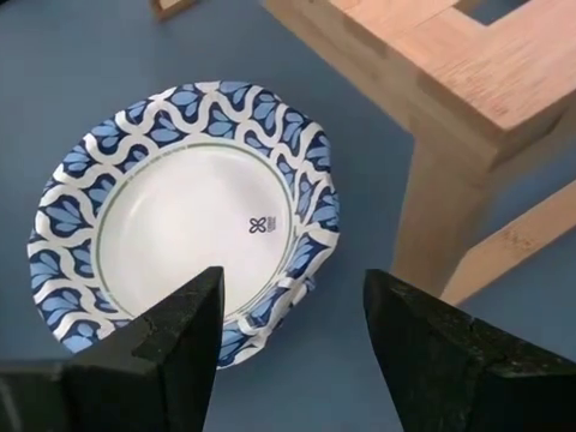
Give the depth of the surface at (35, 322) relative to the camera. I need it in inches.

9.9 in

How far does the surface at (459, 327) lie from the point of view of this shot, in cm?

7.2 cm

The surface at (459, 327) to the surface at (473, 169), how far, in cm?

3.0 cm

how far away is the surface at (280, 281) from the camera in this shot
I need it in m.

0.186 m

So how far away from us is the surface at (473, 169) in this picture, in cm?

7.6 cm

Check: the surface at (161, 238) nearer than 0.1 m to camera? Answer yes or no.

no

